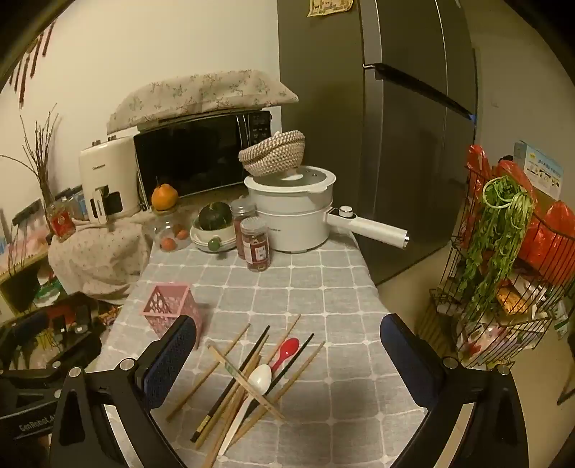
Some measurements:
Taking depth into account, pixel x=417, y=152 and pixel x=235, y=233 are 25 inches apart.
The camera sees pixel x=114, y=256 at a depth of 23 inches.
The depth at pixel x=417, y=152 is 23 inches.
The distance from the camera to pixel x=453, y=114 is 23 inches.
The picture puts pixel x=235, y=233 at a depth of 22 inches.
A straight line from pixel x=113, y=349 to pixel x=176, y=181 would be 20 inches long.
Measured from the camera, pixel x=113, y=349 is 12 inches away.
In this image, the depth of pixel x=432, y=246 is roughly 40 inches.
